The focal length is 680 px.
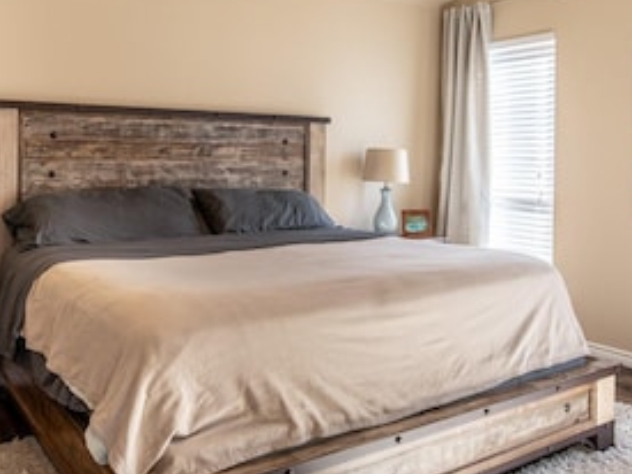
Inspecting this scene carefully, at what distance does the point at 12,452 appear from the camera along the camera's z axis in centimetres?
295

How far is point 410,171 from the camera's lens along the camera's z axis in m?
5.28

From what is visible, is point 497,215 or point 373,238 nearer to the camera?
point 373,238

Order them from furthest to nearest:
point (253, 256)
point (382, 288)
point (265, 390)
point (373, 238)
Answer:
point (373, 238) → point (253, 256) → point (382, 288) → point (265, 390)

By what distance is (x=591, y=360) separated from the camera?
9.89 feet

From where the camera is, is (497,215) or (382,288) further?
(497,215)

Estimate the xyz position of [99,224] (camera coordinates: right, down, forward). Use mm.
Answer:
(-1103, -77, 3539)

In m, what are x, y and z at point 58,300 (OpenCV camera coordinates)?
(-0.94, 0.22, 2.55)

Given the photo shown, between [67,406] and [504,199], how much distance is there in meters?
3.49

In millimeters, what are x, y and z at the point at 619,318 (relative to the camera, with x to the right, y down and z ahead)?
(1871, 487, 4245)

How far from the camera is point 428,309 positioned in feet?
7.97

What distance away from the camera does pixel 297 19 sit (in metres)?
4.65

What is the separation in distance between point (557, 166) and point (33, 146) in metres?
3.25

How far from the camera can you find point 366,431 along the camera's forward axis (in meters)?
2.25

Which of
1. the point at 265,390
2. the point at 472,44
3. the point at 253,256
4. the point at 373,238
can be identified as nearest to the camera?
the point at 265,390

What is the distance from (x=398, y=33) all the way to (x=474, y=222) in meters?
1.55

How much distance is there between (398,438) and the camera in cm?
229

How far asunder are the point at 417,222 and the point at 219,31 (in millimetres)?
1987

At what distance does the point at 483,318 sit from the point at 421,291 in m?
0.31

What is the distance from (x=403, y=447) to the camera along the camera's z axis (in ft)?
7.60

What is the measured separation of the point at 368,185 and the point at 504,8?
163cm

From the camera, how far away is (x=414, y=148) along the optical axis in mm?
5331

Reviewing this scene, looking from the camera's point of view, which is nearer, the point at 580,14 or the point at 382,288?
the point at 382,288
